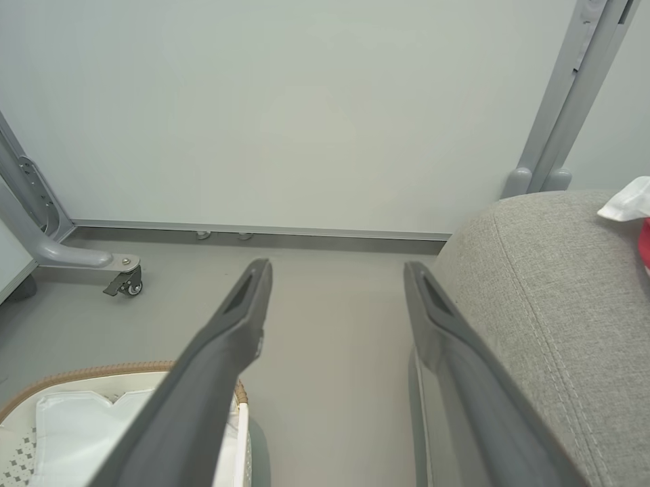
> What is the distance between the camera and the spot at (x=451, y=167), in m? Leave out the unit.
0.590
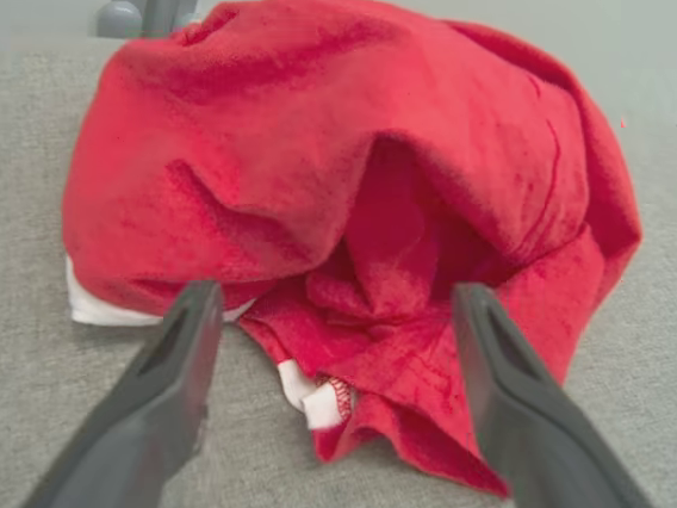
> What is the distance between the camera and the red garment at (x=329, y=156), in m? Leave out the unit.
0.142
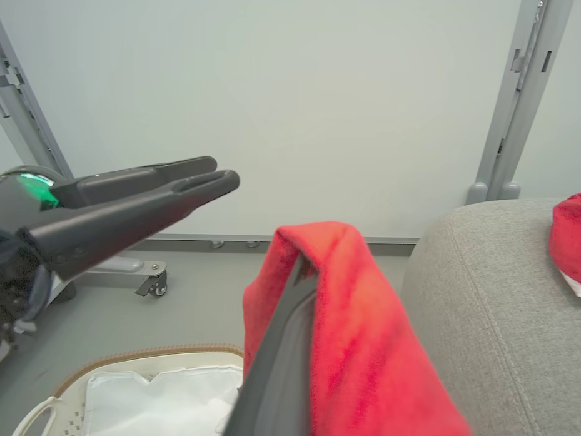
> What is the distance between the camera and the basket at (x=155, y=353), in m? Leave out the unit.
0.478
